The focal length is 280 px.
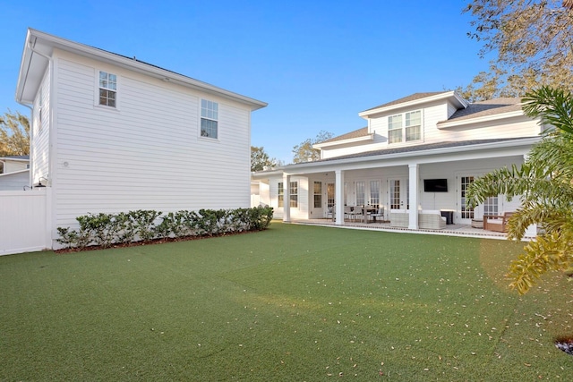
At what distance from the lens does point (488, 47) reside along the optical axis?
841 centimetres

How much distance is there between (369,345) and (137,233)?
8.23m

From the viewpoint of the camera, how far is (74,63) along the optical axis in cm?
784

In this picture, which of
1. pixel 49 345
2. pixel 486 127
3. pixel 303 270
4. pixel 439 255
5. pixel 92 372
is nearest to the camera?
pixel 92 372

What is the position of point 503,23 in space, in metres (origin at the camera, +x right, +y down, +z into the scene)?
(5.96, -4.59, 7.71)

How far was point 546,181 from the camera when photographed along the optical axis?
3447 mm

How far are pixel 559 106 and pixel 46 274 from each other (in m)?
7.84

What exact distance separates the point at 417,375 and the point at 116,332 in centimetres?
282

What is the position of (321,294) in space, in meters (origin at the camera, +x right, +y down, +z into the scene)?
(0.50, 1.46, 3.94)

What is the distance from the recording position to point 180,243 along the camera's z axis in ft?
28.0

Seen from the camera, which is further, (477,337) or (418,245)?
(418,245)

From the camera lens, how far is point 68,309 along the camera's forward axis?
345 cm

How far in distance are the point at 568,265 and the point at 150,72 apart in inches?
419

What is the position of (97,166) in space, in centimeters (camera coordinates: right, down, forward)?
(-556, -71, 825)

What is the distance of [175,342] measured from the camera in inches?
104

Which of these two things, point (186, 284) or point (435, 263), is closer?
point (186, 284)

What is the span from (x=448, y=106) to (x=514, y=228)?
11991mm

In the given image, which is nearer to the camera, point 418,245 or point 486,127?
point 418,245

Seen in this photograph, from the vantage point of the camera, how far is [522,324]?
3.01 m

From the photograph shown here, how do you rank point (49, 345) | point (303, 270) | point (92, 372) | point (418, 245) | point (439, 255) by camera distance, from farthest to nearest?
point (418, 245), point (439, 255), point (303, 270), point (49, 345), point (92, 372)

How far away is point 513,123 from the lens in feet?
38.6

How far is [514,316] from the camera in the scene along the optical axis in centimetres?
321

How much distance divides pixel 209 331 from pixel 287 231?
856 cm
